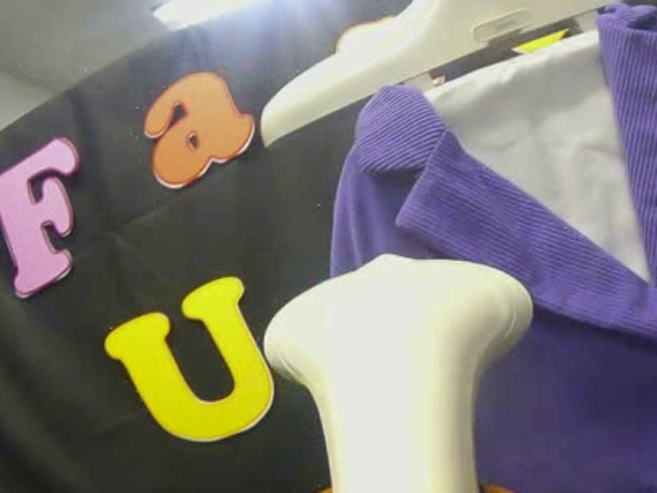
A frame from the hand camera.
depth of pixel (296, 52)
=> Somewhere near 102.6 centimeters.
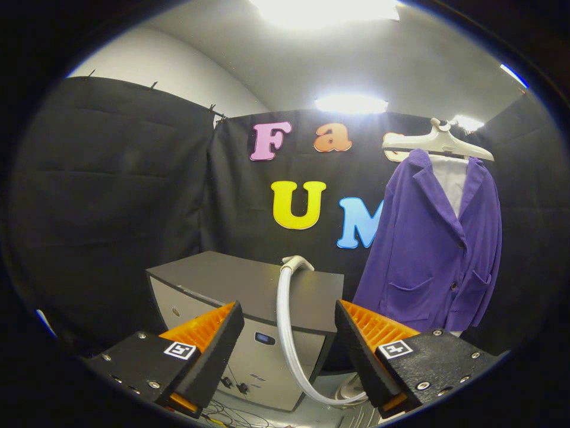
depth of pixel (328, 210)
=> Somewhere near 104.7 centimeters.
